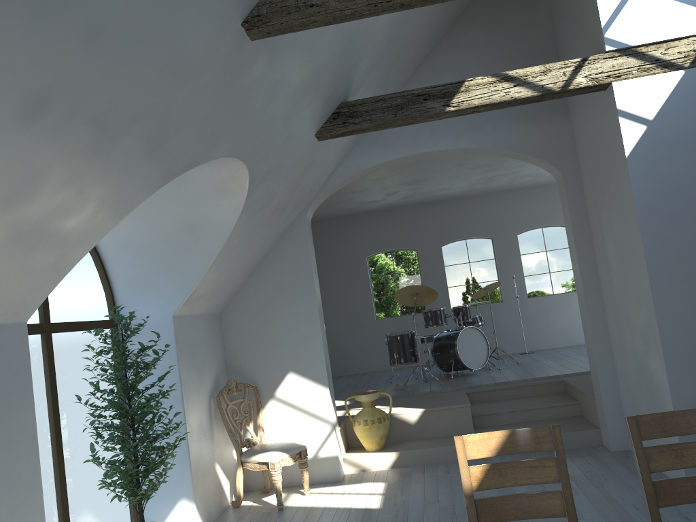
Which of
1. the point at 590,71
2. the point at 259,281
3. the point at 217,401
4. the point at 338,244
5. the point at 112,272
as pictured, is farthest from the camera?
the point at 338,244

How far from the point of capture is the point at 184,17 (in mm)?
2589

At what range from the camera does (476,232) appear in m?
11.0

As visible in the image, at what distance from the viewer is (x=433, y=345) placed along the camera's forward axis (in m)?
8.96

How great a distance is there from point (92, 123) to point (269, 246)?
3.52m

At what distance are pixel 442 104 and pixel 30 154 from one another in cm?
326

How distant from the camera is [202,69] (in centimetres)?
297

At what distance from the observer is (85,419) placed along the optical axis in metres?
4.51

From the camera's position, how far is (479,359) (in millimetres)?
8690

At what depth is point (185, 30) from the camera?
2.66 metres

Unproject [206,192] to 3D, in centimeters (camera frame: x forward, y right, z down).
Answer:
(452, -106, -52)

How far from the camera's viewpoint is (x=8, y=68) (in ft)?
6.63

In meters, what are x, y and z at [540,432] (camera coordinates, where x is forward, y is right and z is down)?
(2.67, 0.85, 0.76)

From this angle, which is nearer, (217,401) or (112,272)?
(112,272)

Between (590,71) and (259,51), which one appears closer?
(259,51)

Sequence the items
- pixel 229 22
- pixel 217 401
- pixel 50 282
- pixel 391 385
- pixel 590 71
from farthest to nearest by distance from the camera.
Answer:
1. pixel 391 385
2. pixel 217 401
3. pixel 590 71
4. pixel 50 282
5. pixel 229 22

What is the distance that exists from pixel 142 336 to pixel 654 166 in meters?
4.31

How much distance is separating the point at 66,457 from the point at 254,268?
2.54 meters

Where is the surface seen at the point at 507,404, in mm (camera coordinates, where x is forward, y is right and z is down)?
(7060, 1867, 1676)

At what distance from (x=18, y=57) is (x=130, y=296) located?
3318 millimetres

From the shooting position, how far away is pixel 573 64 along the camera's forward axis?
4.70m

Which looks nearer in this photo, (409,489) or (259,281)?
(409,489)

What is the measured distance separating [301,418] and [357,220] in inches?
229
